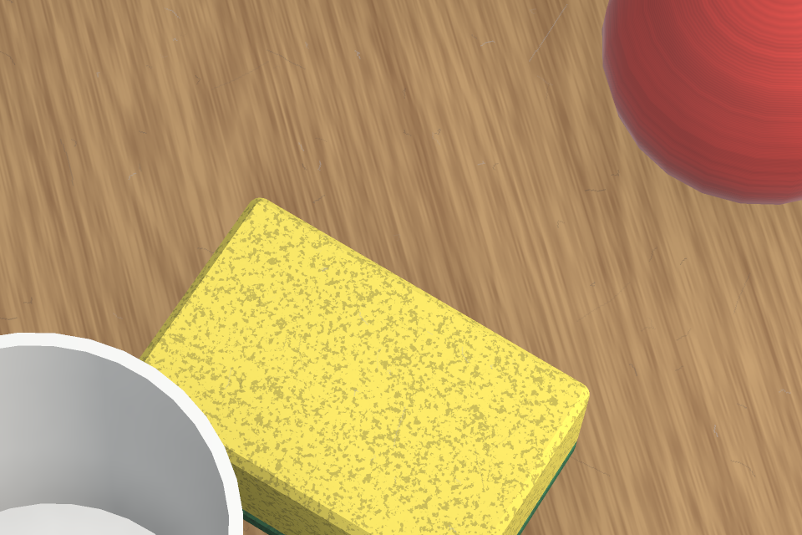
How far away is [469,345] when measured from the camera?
0.790 m

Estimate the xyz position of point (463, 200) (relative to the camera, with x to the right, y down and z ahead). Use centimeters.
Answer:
(1.6, -1.7, 84.6)

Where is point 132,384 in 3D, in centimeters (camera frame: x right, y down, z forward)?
(-5.8, 2.5, 71.8)

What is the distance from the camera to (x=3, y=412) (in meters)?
0.744

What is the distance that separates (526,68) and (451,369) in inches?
4.28

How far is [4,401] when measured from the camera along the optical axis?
739 mm

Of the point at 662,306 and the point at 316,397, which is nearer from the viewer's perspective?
the point at 316,397

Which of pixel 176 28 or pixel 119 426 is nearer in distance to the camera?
pixel 119 426

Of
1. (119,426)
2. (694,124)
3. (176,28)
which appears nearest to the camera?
(119,426)

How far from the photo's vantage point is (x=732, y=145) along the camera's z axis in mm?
799

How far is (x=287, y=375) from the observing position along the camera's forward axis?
2.575 feet

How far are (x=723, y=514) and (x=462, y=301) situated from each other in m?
0.084

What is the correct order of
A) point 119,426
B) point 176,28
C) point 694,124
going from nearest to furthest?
point 119,426, point 694,124, point 176,28

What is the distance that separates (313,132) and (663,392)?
11.2 centimetres

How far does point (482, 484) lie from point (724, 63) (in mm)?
116

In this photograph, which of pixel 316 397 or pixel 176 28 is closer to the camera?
pixel 316 397

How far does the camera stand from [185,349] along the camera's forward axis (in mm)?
786

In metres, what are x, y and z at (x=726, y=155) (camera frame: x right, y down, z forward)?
(0.078, -0.027, 0.802)

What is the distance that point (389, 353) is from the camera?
0.788m

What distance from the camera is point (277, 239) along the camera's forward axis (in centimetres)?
79.9

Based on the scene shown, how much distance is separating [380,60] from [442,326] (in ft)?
0.322

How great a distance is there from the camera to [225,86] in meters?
0.856

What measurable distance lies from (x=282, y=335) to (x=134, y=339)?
0.053m
